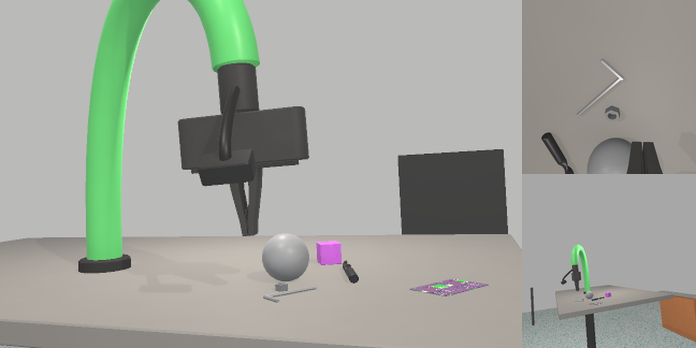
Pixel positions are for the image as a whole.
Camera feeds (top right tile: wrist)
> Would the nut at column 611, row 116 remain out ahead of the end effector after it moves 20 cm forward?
no
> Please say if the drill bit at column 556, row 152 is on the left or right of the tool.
I'd say left.
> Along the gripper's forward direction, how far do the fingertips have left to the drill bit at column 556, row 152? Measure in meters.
0.071 m forward.
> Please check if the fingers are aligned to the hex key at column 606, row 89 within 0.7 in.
no
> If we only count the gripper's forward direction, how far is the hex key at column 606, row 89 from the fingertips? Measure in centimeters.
About 7.2 cm, forward only.
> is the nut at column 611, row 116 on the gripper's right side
no
